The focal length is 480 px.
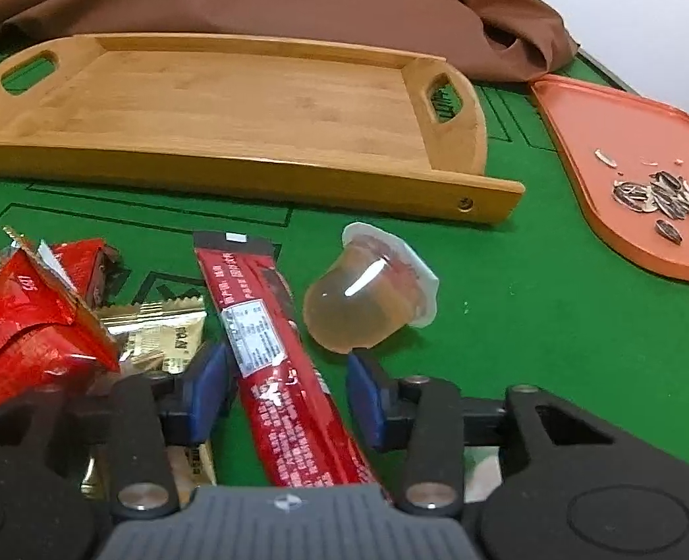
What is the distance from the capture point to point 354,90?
0.374 m

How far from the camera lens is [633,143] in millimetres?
398

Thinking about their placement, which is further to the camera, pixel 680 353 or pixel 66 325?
pixel 680 353

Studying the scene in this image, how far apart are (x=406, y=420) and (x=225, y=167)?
0.587 ft

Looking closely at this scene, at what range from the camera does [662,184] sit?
32.0 cm

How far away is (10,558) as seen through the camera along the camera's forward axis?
39mm

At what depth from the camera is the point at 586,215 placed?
0.934ft

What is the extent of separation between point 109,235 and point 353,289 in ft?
0.426

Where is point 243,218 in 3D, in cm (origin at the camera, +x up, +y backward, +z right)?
(3.1, -24.2, -5.1)

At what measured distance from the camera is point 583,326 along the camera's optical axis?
21.3cm

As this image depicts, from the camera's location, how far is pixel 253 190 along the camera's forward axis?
247 mm

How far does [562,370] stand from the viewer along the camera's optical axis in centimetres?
19.1

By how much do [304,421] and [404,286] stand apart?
6.2cm

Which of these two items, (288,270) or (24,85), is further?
(24,85)

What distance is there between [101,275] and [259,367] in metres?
0.093

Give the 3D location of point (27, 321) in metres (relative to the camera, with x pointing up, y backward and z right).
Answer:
(-0.013, -0.111, -0.083)

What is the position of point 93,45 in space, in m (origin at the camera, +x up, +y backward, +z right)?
(0.229, -0.398, -0.243)

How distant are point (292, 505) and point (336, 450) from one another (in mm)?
68

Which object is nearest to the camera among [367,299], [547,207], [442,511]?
[442,511]

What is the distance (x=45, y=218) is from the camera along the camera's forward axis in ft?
0.728

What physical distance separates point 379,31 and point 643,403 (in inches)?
16.62

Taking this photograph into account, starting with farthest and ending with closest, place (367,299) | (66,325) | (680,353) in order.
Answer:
1. (680,353)
2. (367,299)
3. (66,325)

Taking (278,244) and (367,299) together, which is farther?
(278,244)
